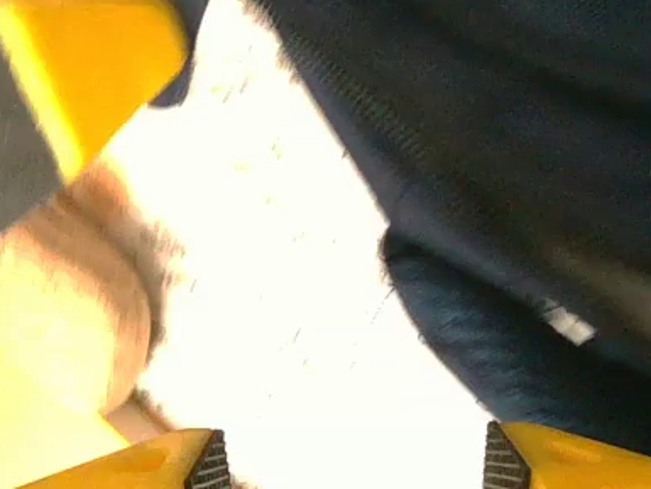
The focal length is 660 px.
[INFO] depth to pixel (239, 73): 20.3 centimetres
[INFO] measured depth of pixel (71, 60): 12.2 centimetres
[INFO] dist pixel (71, 60) to pixel (98, 302): 11.2 centimetres
[INFO] sensor-to-pixel (53, 457) distance: 28.4 centimetres
[INFO] pixel (88, 16) vs pixel (53, 229) closest: pixel (88, 16)
[INFO] estimated depth of pixel (98, 302): 21.8 centimetres
